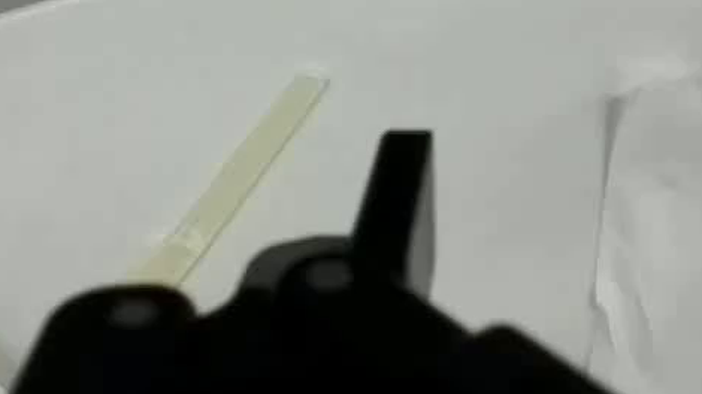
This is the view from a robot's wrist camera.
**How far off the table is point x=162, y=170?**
approx. 0.0 centimetres

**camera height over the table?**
approx. 35.4 centimetres

